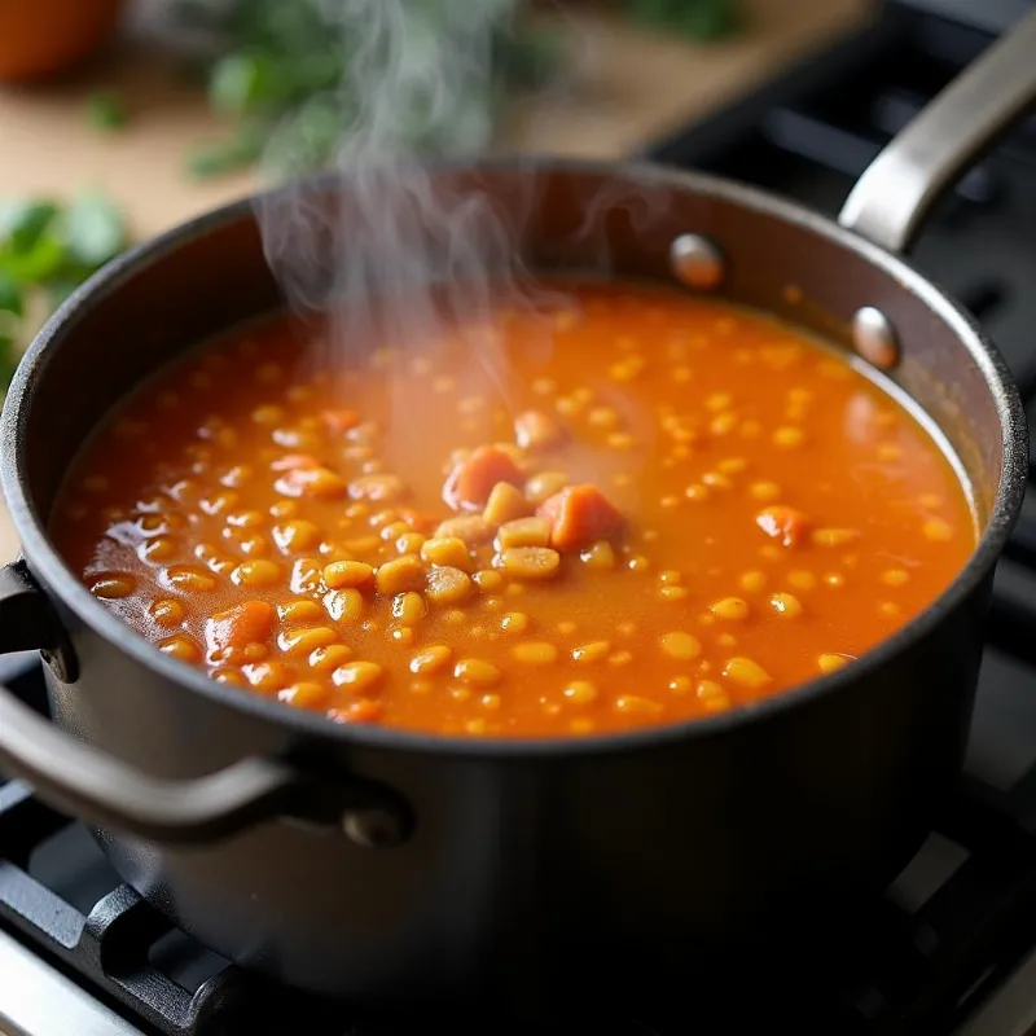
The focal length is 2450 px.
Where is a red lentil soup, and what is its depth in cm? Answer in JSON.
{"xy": [519, 516], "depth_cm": 53.4}
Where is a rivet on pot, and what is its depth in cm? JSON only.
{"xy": [874, 338], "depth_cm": 58.2}
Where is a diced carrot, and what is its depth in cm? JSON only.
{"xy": [479, 478], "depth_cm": 54.2}
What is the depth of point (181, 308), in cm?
58.1
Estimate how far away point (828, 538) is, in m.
0.53
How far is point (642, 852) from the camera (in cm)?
44.4
